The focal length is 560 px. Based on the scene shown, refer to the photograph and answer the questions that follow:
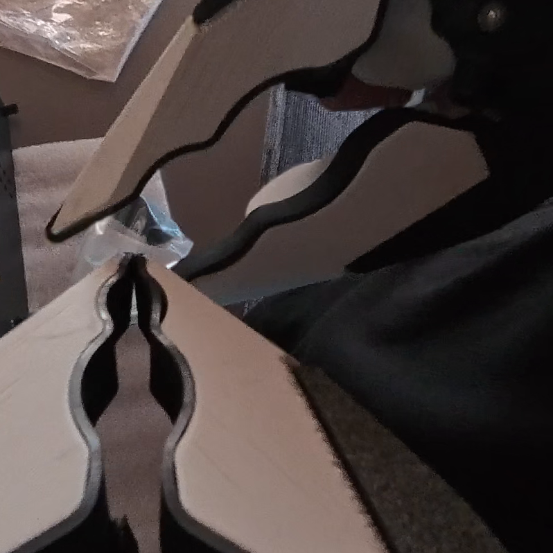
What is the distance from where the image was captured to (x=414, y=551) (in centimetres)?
7.0

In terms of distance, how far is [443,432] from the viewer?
238 millimetres

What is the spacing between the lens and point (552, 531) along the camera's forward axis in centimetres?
21.1

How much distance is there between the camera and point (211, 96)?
0.13m

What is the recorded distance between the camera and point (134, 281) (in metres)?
0.13

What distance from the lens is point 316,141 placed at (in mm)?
1672
